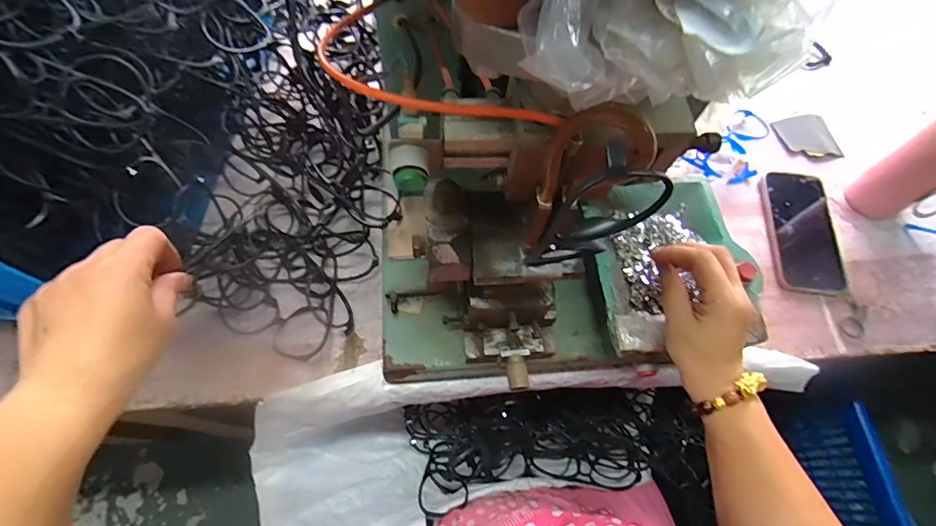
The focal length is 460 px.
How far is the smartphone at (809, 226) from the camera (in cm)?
56.0
